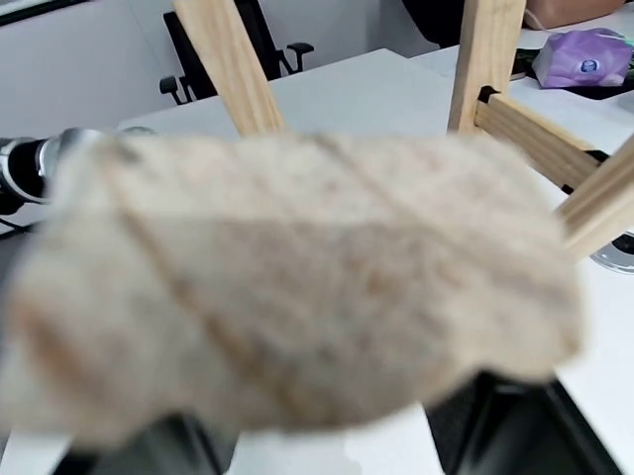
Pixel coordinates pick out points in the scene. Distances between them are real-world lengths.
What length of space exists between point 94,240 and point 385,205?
7.0 cm

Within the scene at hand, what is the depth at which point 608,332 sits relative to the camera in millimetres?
226

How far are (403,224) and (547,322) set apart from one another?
0.128 ft

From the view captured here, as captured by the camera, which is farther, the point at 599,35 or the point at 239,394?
the point at 599,35

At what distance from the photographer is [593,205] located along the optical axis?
0.113 meters

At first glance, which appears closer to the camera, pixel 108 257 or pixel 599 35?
pixel 108 257

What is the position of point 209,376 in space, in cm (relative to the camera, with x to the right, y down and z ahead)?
(-2.2, 2.4, 5.9)

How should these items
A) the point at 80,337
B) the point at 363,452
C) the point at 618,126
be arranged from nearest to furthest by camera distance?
the point at 80,337
the point at 363,452
the point at 618,126

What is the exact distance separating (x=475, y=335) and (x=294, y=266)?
0.041 meters

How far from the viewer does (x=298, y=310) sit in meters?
0.064

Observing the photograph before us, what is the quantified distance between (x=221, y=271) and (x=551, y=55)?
2.173 ft

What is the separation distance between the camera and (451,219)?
0.260 ft

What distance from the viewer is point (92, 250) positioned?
0.067 m

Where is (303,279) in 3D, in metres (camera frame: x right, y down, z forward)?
(-0.004, 0.006, 0.067)

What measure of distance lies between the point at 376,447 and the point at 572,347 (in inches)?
6.78

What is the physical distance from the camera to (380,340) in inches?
2.45

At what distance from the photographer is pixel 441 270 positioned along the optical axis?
0.070 meters

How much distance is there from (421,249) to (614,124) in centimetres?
54.3

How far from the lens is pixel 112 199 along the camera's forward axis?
0.074 metres

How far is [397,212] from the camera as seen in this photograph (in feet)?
0.256

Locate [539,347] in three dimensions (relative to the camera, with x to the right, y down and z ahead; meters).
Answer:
(0.046, 0.020, 0.063)

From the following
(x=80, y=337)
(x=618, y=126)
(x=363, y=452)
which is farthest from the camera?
(x=618, y=126)

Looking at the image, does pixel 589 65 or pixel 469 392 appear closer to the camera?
pixel 469 392
